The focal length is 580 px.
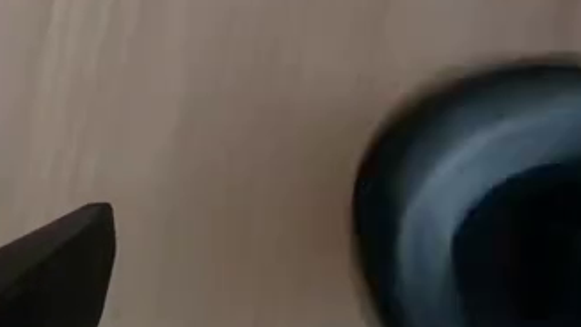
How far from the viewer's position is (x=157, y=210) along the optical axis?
5.67 inches

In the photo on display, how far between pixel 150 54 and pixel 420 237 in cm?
8.1

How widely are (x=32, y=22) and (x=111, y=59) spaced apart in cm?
2.4

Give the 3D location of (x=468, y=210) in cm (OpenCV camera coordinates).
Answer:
(3.2, 0.8, 10.5)

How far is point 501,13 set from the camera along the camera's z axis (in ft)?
0.443

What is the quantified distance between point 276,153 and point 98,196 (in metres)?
0.047

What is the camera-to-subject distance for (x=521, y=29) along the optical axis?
0.442 feet

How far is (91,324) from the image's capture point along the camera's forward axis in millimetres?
97

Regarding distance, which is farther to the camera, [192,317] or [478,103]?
[192,317]

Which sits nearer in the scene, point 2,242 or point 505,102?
point 505,102

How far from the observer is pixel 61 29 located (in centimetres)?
14.6

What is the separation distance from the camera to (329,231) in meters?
0.140

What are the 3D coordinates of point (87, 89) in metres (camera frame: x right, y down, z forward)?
(-0.052, -0.019, 0.145)

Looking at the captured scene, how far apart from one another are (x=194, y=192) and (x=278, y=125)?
0.088 feet

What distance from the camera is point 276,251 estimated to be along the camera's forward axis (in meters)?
0.141

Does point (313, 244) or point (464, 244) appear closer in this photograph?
point (464, 244)

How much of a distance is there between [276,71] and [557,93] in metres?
0.064

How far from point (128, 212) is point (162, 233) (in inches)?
0.40

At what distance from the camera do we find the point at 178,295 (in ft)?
0.472

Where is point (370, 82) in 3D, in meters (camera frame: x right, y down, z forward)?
(0.019, -0.020, 0.138)

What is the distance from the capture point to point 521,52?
0.135 metres
